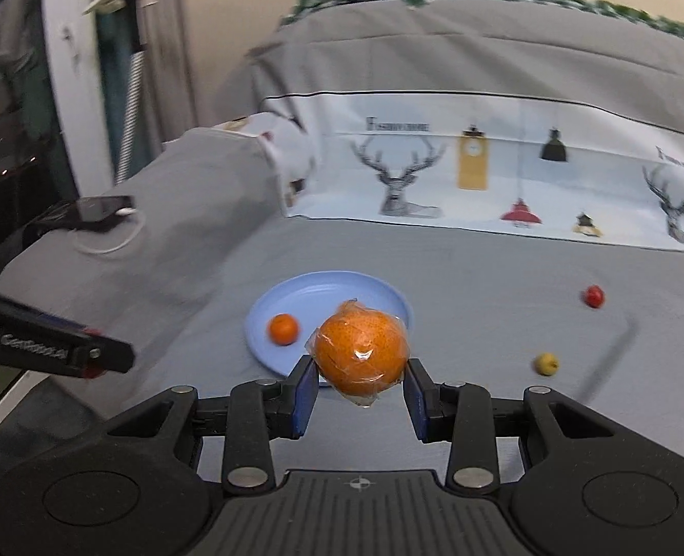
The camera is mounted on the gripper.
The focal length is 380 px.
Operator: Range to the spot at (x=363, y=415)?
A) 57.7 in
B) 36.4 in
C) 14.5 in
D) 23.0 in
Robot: C)
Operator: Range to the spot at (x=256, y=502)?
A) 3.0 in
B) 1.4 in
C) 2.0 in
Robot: C)
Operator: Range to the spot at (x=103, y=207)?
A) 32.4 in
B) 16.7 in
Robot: B)
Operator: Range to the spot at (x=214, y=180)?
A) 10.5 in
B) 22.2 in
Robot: B)
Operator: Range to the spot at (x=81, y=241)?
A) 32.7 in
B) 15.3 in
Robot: B)
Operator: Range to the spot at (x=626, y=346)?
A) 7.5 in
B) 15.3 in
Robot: B)
